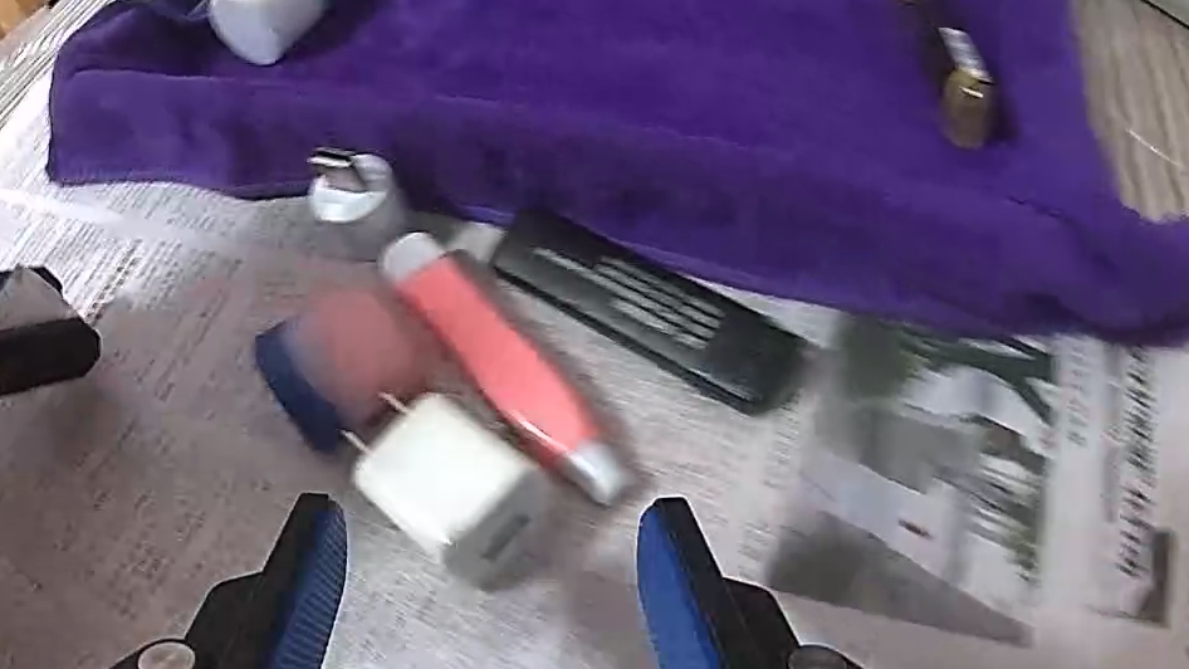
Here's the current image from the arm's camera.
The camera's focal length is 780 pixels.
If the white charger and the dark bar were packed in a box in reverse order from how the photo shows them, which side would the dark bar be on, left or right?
Left

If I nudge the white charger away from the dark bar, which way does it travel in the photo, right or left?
Left

